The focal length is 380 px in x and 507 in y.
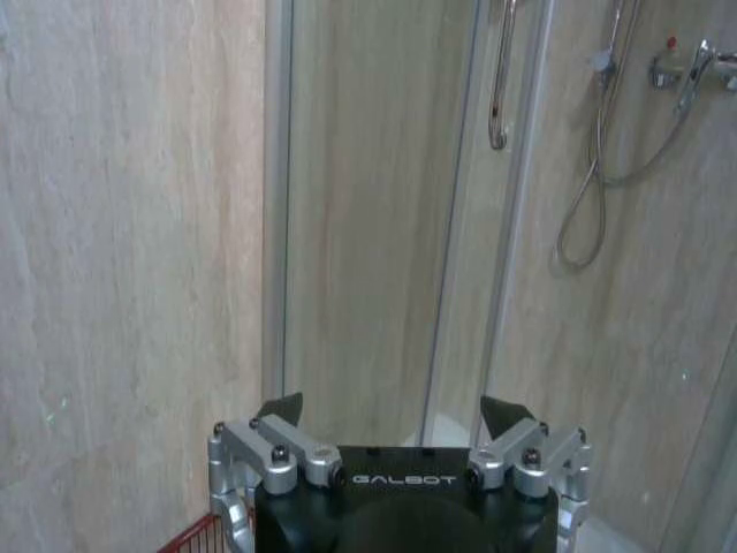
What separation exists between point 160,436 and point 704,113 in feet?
4.102

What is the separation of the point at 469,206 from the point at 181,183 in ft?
2.875

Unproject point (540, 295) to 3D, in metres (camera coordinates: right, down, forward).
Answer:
(0.497, 0.032, 1.111)

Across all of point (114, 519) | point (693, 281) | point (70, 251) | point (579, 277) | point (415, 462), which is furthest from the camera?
point (579, 277)

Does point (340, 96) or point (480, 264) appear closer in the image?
point (340, 96)

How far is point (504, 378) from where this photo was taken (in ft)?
3.904

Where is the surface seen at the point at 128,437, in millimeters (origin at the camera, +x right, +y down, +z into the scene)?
(-386, 185, 589)

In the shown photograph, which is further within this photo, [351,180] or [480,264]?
[480,264]

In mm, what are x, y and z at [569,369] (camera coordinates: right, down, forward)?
(568, 191, 1082)

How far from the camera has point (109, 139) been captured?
488 millimetres

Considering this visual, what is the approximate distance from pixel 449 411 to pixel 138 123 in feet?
3.670

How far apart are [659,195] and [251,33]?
97.4 cm

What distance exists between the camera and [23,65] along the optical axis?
419 mm

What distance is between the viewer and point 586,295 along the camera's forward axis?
1040 mm

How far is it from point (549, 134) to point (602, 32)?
21.3 cm

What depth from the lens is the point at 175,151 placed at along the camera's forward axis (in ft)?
1.798

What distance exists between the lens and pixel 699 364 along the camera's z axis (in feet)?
2.983

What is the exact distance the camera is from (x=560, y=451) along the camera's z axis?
134mm

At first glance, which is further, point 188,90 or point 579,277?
point 579,277

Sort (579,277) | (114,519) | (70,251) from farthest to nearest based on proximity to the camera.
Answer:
(579,277) → (114,519) → (70,251)

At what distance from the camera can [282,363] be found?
0.730m

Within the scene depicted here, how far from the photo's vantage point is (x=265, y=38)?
0.607 meters

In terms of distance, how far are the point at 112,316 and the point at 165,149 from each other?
0.640 feet
